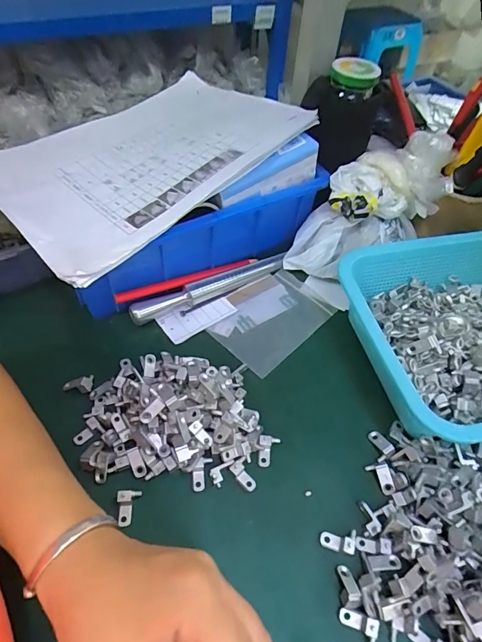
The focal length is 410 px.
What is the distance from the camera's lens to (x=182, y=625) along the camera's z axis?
0.571ft

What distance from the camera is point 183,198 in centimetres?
36.6

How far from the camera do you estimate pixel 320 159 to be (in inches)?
16.79

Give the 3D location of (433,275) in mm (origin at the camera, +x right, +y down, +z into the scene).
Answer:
(195, -46, 416)

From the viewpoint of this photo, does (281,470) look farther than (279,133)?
No

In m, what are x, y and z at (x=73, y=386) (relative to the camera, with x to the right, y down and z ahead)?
(-0.147, 0.058, 0.351)

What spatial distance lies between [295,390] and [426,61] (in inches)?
84.03

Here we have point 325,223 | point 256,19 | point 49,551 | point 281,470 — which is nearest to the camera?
point 49,551

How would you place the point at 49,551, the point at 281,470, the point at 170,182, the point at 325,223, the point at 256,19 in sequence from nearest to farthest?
the point at 49,551 → the point at 281,470 → the point at 170,182 → the point at 325,223 → the point at 256,19

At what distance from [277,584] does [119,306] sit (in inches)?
10.98

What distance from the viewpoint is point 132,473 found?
1.029 feet

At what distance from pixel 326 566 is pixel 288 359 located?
0.568 feet

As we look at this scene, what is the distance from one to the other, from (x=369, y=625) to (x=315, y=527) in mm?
64

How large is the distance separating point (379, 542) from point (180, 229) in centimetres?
29.7

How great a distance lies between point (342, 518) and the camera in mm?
305

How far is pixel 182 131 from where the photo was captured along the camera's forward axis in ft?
1.474

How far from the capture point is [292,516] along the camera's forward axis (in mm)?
305

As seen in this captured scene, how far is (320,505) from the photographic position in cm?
31.0

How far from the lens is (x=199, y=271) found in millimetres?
429

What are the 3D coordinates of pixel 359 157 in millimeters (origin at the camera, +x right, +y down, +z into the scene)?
(123, -170, 429)

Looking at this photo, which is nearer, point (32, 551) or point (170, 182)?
point (32, 551)

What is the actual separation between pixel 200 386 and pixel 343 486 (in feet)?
0.449
